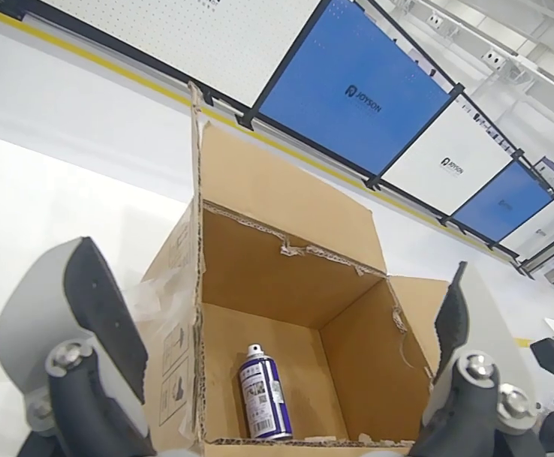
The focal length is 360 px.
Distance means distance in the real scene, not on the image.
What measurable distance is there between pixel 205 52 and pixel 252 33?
0.323 m

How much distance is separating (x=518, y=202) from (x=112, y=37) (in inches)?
183.82

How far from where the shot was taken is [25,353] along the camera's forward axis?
0.260ft

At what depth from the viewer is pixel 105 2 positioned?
202.5cm

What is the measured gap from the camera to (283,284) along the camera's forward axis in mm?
479

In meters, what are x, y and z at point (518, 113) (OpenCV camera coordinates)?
(4.336, -2.073, 6.389)

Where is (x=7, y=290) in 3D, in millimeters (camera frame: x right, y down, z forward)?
(-276, 63, 355)

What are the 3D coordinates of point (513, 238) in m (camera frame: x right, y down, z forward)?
(3.391, 0.139, 5.045)

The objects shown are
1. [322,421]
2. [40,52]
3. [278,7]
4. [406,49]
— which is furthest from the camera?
[406,49]

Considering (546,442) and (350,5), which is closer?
(546,442)

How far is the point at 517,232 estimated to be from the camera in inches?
194.38

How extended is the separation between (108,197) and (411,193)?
3698 millimetres

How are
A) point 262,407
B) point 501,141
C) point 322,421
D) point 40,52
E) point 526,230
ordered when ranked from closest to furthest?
point 262,407, point 322,421, point 40,52, point 501,141, point 526,230

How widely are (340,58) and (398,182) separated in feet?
4.993

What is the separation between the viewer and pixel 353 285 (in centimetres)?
50.6

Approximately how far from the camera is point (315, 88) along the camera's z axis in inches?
105.74

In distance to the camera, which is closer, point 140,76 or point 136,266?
point 136,266

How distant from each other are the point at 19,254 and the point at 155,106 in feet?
6.419

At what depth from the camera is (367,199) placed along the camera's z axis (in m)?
3.233

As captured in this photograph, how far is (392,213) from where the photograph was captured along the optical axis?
3.428 metres

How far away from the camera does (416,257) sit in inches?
119.18

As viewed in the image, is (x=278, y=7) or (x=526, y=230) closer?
(x=278, y=7)

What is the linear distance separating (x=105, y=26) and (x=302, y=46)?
1.218 meters
